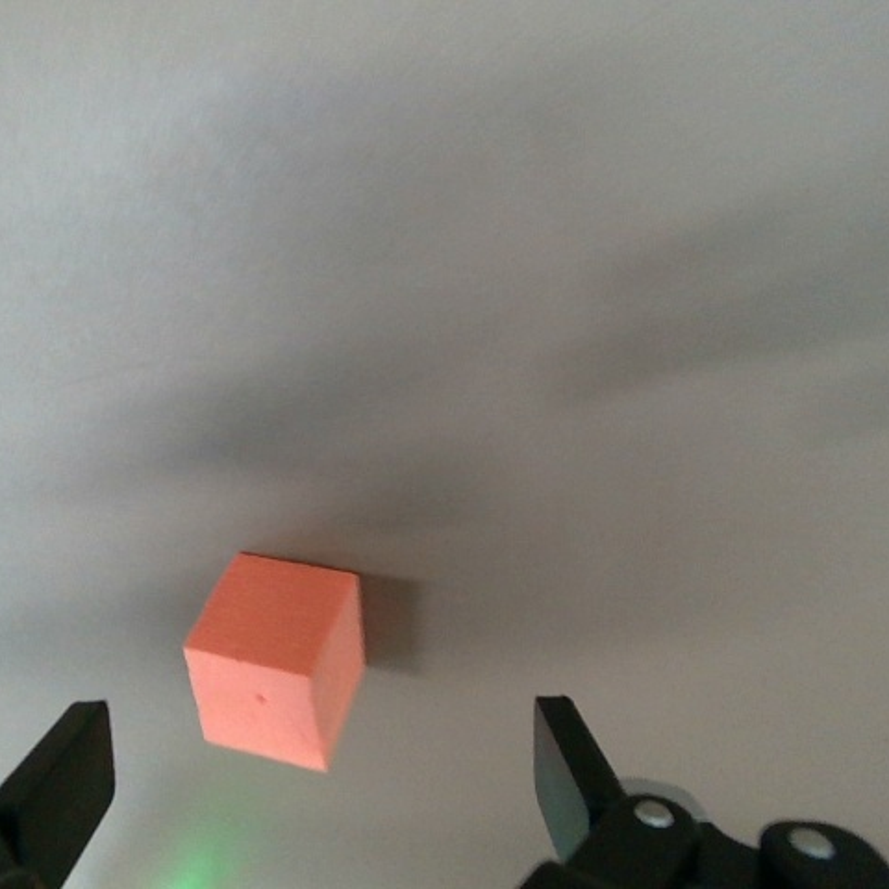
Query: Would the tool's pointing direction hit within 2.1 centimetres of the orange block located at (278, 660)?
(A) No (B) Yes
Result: (A)
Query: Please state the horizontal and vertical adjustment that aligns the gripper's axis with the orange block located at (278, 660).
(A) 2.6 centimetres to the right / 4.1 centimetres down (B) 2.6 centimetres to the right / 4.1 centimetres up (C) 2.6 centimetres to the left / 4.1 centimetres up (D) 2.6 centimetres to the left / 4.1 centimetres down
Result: (D)
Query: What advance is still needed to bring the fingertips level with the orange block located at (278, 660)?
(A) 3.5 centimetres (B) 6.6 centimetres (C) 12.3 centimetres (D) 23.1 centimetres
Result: (C)
